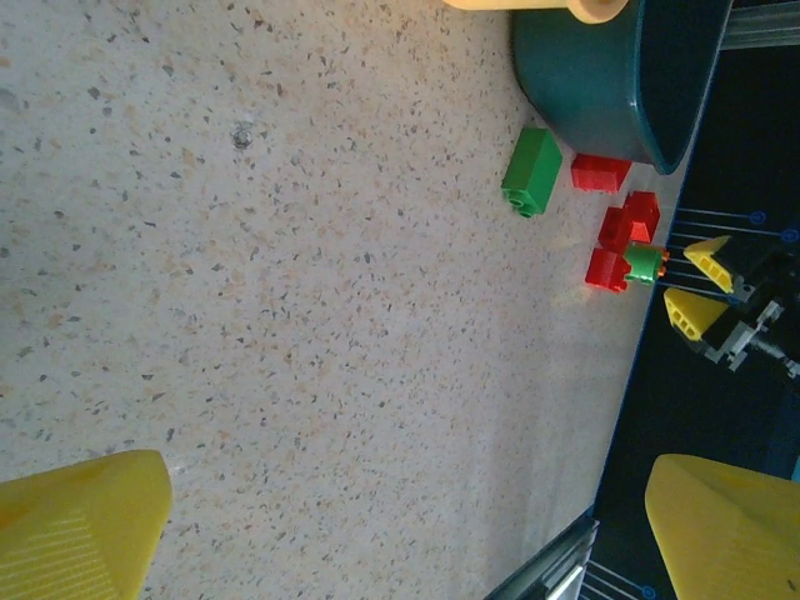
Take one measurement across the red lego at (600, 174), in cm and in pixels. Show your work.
Actual size ≈ 3.5 cm
Edge pixels: (572, 170), (624, 178)
Size in the image = √((624 − 572)² + (178 − 170)²) = 53 px
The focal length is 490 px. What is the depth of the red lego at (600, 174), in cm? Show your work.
Depth = focal length × actual size / size in the image = 490 × 3.5 / 53 = 32.4 cm
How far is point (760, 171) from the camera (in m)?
0.643
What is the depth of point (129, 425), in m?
0.139
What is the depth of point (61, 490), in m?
0.072
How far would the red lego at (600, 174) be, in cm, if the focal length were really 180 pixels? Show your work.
Depth = focal length × actual size / size in the image = 180 × 3.5 / 53 = 11.9 cm
